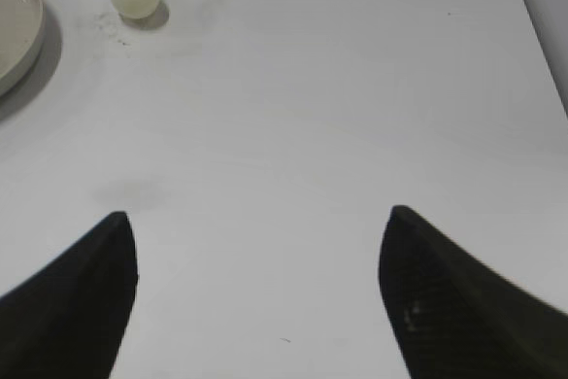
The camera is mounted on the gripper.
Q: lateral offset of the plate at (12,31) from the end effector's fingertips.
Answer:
The off-center distance of the plate at (12,31) from the gripper centerline is 21 cm left.
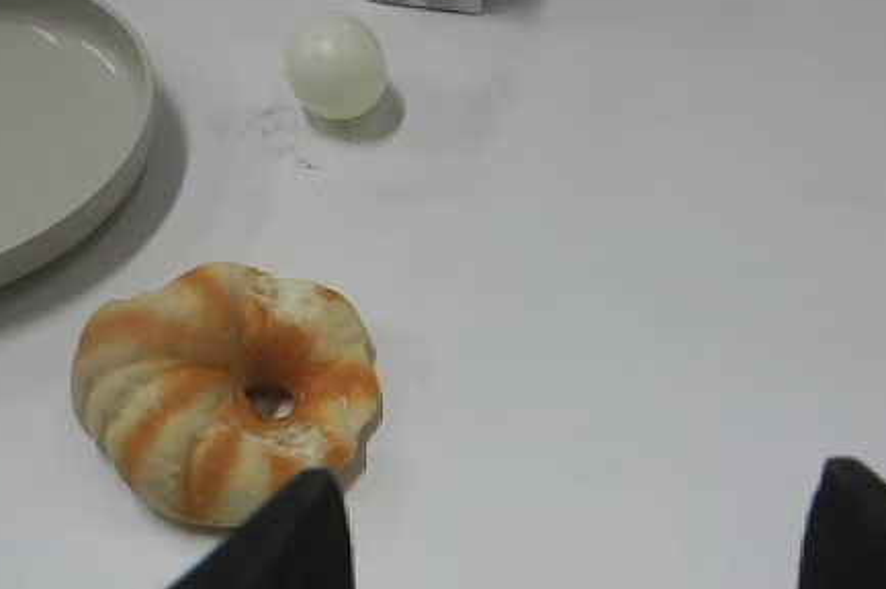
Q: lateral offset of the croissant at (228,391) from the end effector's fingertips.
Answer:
The off-center distance of the croissant at (228,391) from the gripper centerline is 12 cm left.
